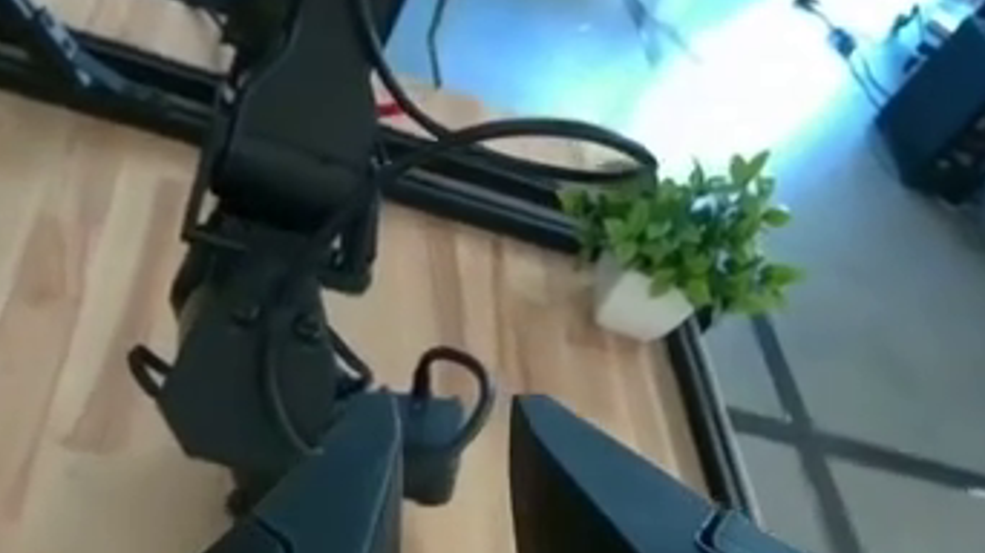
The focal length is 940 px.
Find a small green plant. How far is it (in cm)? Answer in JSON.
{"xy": [675, 228], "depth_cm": 65.9}
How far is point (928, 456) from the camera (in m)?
2.294
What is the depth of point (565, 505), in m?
0.084
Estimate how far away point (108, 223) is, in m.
0.624
